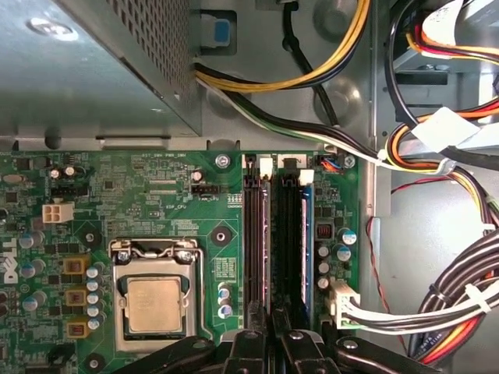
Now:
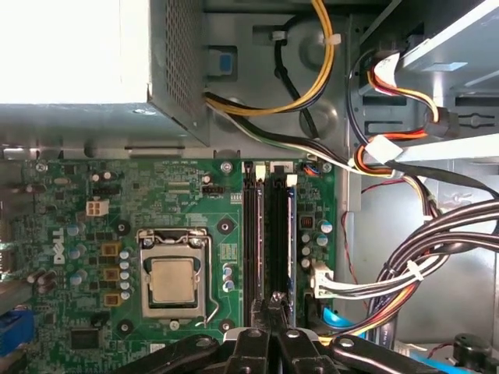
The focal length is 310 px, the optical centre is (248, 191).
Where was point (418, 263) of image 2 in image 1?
[480, 289]
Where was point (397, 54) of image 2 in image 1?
[457, 0]
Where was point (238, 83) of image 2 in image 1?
[237, 57]
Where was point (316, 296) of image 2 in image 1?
[338, 326]
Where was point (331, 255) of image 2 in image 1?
[354, 272]
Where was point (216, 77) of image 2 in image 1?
[210, 49]
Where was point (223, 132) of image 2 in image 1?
[219, 118]
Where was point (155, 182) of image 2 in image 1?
[133, 180]
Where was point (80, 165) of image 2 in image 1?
[37, 158]
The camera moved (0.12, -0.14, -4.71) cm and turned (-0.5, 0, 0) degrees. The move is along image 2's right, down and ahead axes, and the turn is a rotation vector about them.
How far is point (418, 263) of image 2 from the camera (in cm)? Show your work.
Same point in image 1: (480, 289)
Lens distortion: small
Corrected for the turn = (480, 289) rotated by (0.5, 0, 0) degrees = (479, 286)
Parallax in x = 479 - 418 = 61 px
Pixels from centre = 479 - 248 = 231 px
Depth = (focal length * move right - pixels from centre * move ahead) / parallax = (310 * 0.12 - 231 * (-4.71)) / 61 = (37.2 - (-1088.01)) / 61 = 1125.21 / 61 = 18.4 cm
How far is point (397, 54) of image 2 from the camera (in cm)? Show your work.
Same point in image 1: (457, 0)
Lens distortion: small
Corrected for the turn = (457, 0) rotated by (0.5, 0, 0) degrees = (458, -4)
Parallax in x = 458 - 397 = 61 px
Pixels from centre = 458 - 248 = 210 px
Depth = (focal length * move right - pixels from centre * move ahead) / parallax = (310 * 0.12 - 210 * (-4.71)) / 61 = (37.2 - (-989.1)) / 61 = 1026.3 / 61 = 16.8 cm
